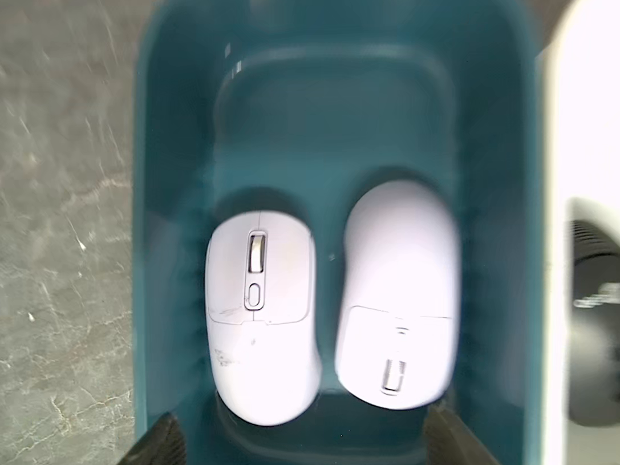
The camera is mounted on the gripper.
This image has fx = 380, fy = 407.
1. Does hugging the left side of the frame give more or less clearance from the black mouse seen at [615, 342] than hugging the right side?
more
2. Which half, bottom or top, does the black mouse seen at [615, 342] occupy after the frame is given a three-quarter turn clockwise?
top
